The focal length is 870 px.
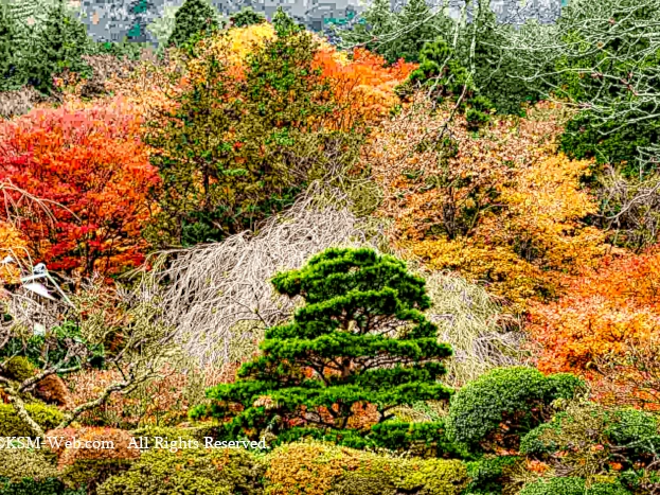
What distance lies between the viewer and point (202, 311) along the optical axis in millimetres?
11236

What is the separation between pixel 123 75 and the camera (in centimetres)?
2574

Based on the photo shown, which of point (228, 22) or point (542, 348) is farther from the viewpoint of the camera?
point (228, 22)

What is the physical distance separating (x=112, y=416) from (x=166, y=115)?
6.88m

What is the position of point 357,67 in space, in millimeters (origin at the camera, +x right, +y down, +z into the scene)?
(636, -4156, 20026)

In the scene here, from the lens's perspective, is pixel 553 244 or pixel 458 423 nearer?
pixel 458 423

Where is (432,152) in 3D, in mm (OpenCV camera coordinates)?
(503, -467, 4245)

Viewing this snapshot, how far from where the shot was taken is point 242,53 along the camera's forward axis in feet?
67.3

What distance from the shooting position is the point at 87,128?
1515 centimetres

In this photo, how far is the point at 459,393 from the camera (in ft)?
22.5

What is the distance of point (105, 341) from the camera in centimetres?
1283

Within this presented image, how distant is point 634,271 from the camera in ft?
39.9

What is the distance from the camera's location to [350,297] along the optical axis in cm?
801

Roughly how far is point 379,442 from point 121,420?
2.93 m

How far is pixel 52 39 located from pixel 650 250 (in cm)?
1881

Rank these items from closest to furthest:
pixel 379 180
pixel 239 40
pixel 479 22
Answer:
pixel 479 22
pixel 379 180
pixel 239 40

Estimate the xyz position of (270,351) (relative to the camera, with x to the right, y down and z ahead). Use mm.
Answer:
(-548, 959, 8022)

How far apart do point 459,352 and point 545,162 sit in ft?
18.3

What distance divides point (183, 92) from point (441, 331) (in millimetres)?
6599

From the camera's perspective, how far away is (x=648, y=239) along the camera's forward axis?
48.6 ft

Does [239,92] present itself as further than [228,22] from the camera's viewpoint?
No

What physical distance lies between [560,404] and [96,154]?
10.2 meters

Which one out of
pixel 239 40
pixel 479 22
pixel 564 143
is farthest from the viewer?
pixel 239 40
